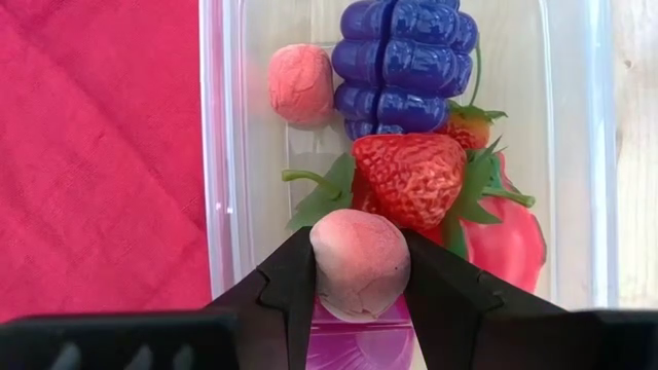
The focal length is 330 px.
How far off is the tupperware at column 221, row 154 from whoever took this picture? (Unit: mm) A rough figure will do.
Answer:
138 mm.
Which would the camera see as farther away: the pink ball at column 359, row 264 or the spot at pixel column 144, row 285?
Answer:
The spot at pixel column 144, row 285.
what depth is the spot at pixel column 379, row 307 at
(Unit: mm) A rough figure will do.
Answer:
89 mm.
I want to know how far the spot at pixel column 228, row 185 is from the camera. (Unit: mm) A rough figure will do.
Answer:
139 mm.
